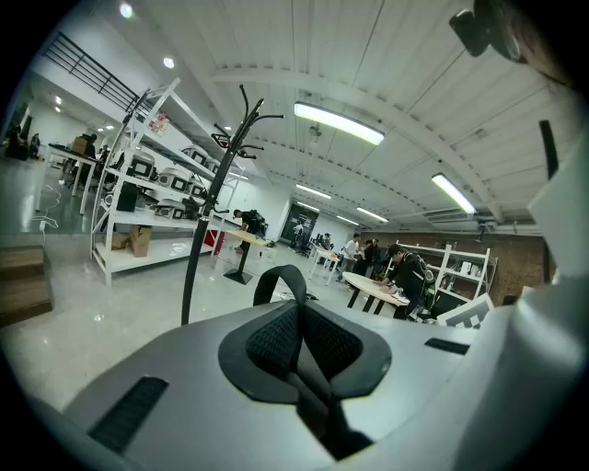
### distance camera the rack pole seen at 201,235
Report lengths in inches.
About 24.5 in.

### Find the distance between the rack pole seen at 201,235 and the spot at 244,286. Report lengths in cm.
About 160.0 cm.

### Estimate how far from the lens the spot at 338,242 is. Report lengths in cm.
Somewhere near 567.1 cm.

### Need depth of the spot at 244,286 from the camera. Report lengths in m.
It's about 1.970 m away.

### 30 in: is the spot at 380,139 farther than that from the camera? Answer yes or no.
yes

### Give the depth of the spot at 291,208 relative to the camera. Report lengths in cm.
Somewhere near 563.0 cm.

